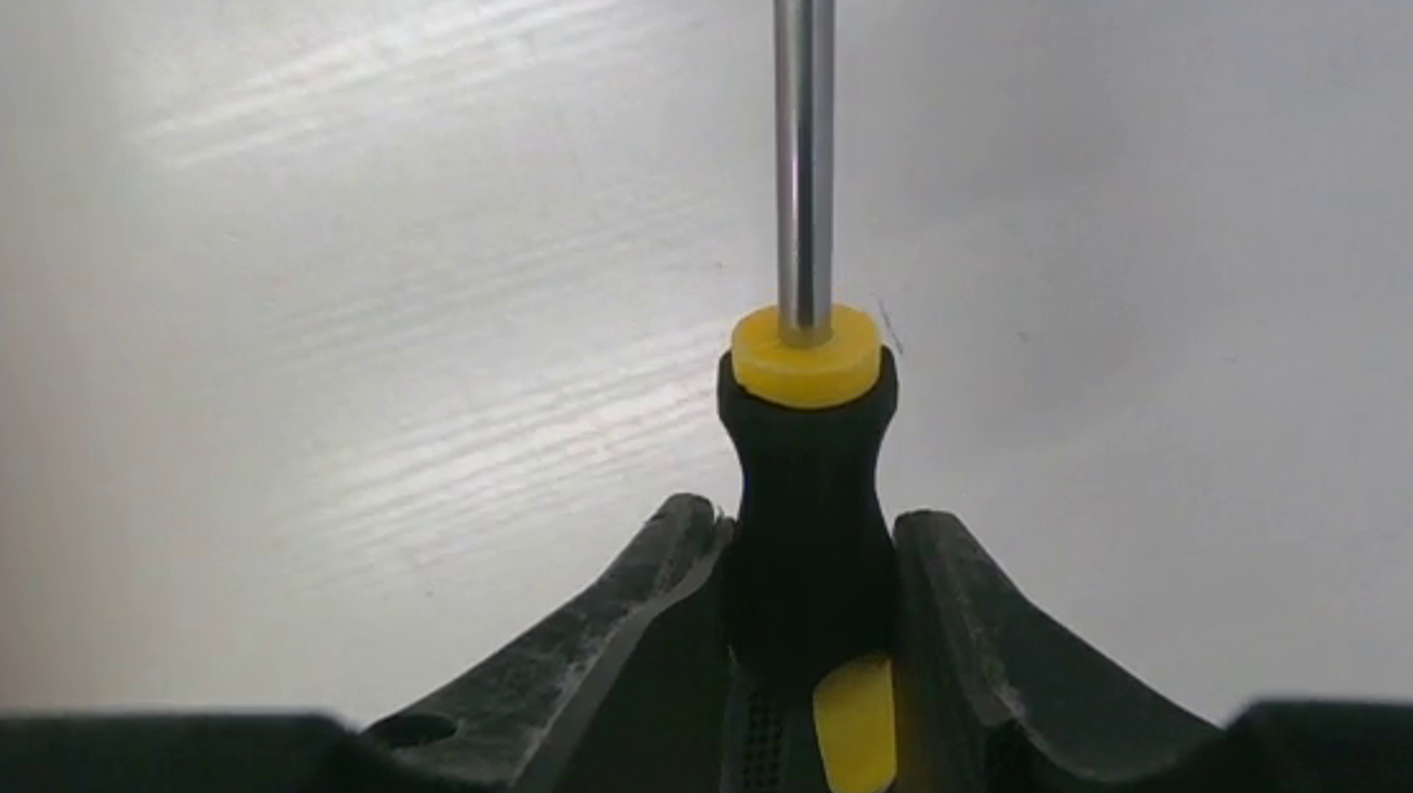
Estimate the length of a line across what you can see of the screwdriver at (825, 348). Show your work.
True span ≈ 1.8 cm
Endpoints: (730, 349), (885, 348)
Span in pixels = √((885 - 730)² + (349 - 348)²) = 155 px
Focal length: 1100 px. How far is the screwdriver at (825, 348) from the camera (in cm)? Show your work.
Distance = focal length · true span / span in pixels = 1100 · 1.8 / 155 = 12.8 cm
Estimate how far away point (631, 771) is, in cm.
6.9
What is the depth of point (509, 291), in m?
0.296
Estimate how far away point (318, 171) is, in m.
0.281
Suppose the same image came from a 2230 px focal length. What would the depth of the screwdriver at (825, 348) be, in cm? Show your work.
Distance = focal length · true span / span in pixels = 2230 · 1.8 / 155 = 25.9 cm
